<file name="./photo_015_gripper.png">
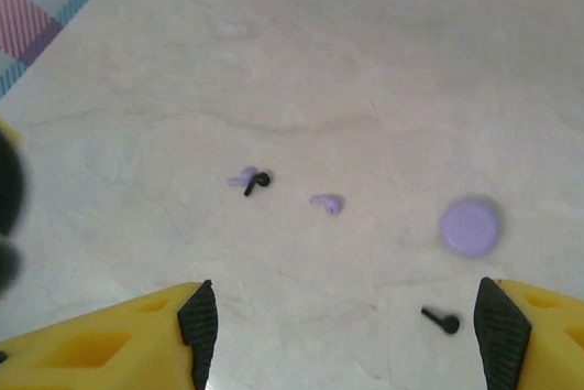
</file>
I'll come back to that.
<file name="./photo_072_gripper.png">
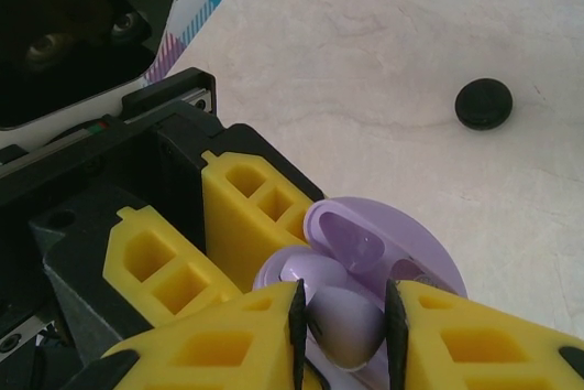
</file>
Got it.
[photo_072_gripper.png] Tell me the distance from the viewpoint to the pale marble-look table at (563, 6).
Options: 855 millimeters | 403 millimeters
403 millimeters

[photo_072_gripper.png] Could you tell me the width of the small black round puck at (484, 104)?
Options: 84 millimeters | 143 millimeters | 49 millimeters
49 millimeters

